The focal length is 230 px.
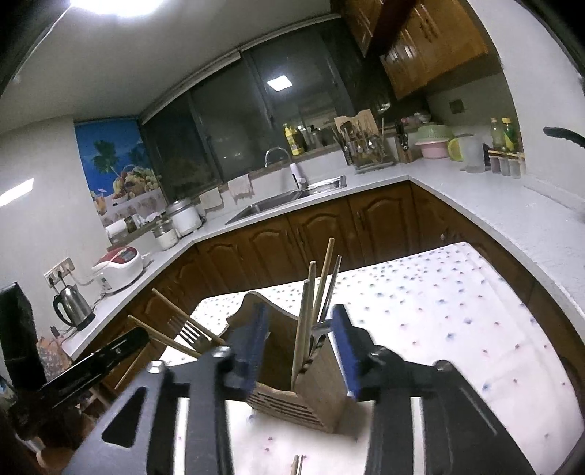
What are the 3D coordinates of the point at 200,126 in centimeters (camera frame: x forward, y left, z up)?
(177.7, 92.9, 118.7)

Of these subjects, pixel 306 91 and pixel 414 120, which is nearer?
pixel 414 120

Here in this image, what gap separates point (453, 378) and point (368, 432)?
21.9cm

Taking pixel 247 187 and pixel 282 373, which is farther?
pixel 247 187

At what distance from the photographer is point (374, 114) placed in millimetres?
1463

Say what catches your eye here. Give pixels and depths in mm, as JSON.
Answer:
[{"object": "fork", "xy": [187, 331], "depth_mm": 235}]

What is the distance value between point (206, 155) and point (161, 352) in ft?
5.699

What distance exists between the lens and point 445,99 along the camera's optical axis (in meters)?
1.033

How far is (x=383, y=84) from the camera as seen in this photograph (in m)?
1.350

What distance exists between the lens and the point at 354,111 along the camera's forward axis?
1.492 metres

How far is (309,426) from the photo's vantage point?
8.97 inches

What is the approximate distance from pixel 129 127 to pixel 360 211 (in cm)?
239.1

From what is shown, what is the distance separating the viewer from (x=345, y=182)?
4.265 ft

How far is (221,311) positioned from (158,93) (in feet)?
7.504

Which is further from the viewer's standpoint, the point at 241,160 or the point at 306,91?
the point at 241,160

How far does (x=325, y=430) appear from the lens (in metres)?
0.214

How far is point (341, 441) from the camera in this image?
7.74 inches

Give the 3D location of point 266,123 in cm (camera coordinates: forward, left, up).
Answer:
(168.4, 26.3, 108.0)
